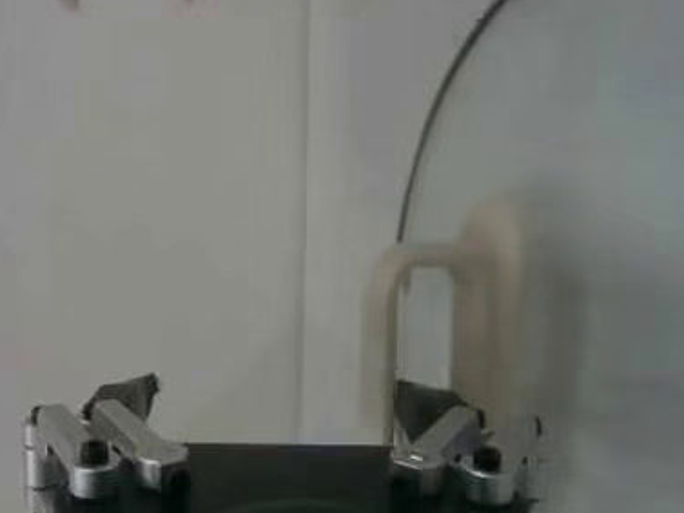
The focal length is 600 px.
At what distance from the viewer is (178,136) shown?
55.9 cm

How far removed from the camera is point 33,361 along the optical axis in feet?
1.787

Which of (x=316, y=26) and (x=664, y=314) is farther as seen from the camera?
(x=316, y=26)

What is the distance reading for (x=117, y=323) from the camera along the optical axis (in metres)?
0.561

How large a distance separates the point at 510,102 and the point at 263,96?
0.371 m

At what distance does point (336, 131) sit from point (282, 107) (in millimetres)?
130

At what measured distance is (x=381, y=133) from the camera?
0.379m

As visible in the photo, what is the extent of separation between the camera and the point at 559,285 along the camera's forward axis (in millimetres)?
221

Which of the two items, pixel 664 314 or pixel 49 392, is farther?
pixel 49 392

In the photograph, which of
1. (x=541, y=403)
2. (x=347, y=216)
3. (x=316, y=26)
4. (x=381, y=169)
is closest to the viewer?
(x=541, y=403)

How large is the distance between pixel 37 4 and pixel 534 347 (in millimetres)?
520

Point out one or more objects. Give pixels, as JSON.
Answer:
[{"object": "handle", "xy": [452, 309]}]

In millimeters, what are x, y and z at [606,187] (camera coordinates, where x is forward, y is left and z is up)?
(199, -81, 22)

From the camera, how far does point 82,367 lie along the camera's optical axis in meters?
0.557

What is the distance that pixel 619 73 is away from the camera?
0.627 ft

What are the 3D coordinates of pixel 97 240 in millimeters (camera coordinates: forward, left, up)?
(549, 237, 16)

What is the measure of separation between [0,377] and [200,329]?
0.200m

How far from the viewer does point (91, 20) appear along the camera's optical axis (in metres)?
0.529
